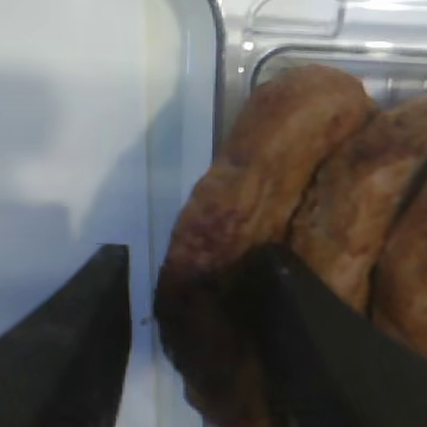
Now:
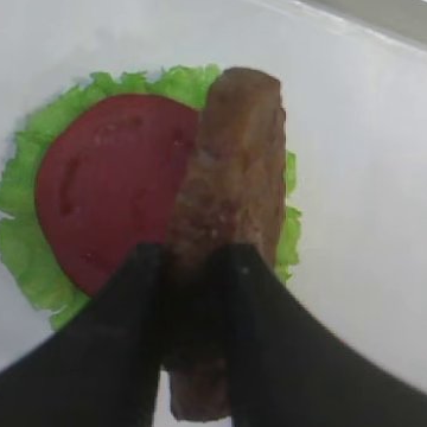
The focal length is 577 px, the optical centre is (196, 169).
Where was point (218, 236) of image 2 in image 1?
moved
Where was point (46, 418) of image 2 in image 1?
on the gripper
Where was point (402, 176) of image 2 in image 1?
out of view
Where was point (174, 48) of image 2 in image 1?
out of view
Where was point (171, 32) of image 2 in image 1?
out of view
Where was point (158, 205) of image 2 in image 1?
out of view
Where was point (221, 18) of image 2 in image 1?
out of view
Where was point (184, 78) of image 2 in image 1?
out of view
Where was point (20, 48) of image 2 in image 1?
out of view
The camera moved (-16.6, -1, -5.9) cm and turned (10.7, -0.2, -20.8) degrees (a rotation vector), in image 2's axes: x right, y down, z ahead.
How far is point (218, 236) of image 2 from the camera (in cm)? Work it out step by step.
Match in image 1: it moved, so can't triangulate
Depth by eye ~ 11.6 cm
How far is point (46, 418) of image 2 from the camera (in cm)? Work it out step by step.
Match in image 1: it moves with the camera, so can't triangulate
Depth by eye ~ 5.7 cm
